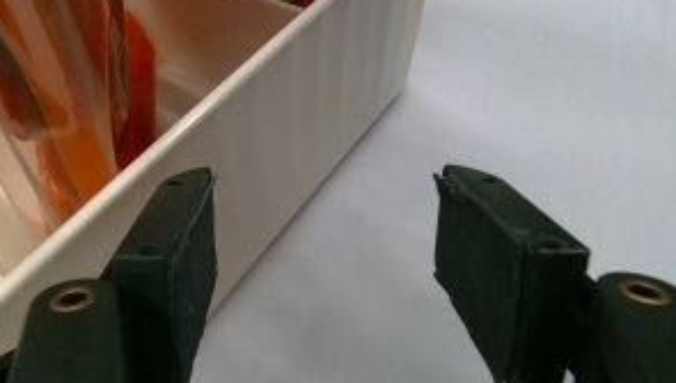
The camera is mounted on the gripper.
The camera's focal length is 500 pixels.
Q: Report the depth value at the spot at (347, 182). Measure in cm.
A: 20.4
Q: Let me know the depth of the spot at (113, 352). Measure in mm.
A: 54
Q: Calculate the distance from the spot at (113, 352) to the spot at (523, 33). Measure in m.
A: 0.262
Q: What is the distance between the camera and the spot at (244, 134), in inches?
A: 4.7
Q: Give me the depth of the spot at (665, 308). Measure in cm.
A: 6.7
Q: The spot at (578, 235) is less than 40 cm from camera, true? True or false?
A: true
